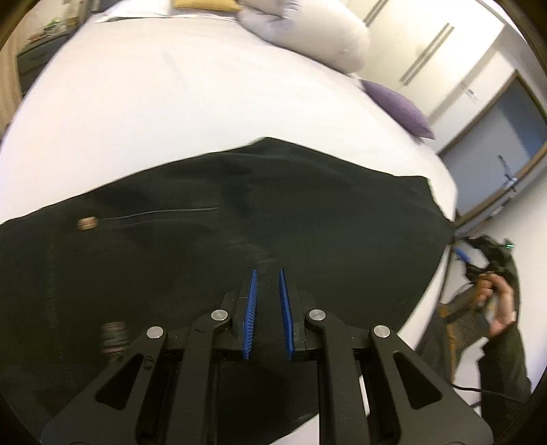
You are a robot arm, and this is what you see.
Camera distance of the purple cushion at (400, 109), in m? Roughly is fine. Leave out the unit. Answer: 0.76
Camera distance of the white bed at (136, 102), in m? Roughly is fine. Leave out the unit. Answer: 0.23
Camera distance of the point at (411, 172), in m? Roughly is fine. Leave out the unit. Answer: 0.52
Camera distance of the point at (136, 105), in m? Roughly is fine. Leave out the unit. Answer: 0.22
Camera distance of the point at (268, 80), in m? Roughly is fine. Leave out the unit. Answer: 0.41
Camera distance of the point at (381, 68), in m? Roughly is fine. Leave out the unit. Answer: 2.01
